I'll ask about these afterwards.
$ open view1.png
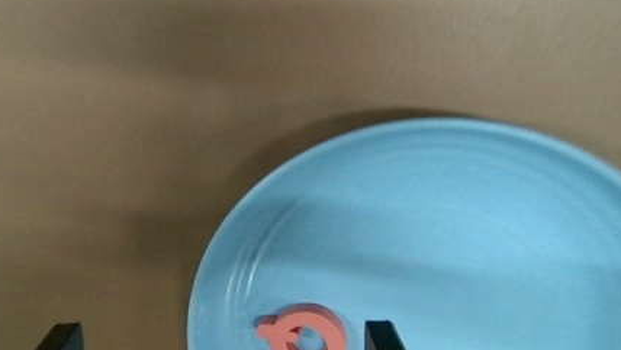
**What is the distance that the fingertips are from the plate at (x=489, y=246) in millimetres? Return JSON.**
{"answer_mm": 117}

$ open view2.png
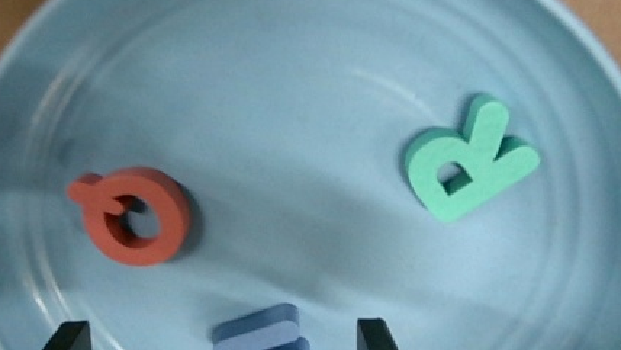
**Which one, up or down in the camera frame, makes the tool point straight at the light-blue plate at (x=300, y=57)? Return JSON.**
{"answer": "up"}

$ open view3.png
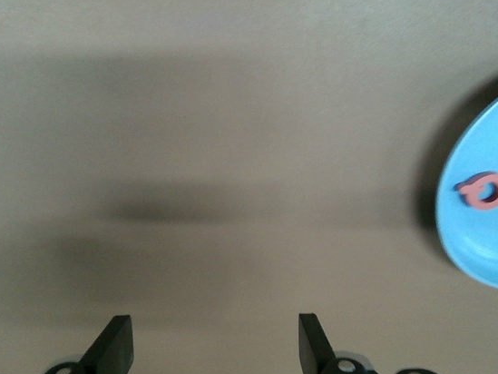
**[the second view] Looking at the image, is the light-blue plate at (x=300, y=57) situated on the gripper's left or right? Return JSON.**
{"answer": "right"}

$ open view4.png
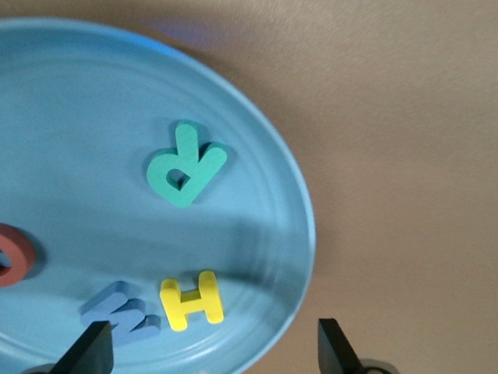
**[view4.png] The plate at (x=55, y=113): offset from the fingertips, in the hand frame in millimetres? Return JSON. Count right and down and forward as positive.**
{"right_mm": -64, "down_mm": -95, "forward_mm": -11}

